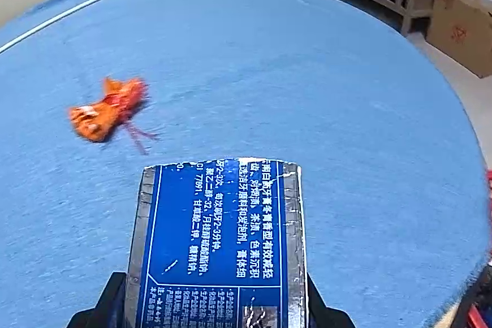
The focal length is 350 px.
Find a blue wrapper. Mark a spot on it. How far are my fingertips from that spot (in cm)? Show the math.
Where the fingertips would meet: pixel (205, 282), depth ≈ 13.1 cm
Blue wrapper: pixel (214, 322), depth ≈ 8.8 cm
Forward = object depth - fingertip depth = 8.8 - 13.1 = -4.3 cm
Right of the fingertips ≈ 0.3 cm
Down from the fingertips ≈ 0.0 cm
Distance = √(forward² + right² + down²) = √((-4.3)² + 0.3² + 0.0²) = 4.3 cm
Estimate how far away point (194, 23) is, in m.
0.448
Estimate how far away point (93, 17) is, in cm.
52.4
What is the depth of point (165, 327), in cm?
8.9
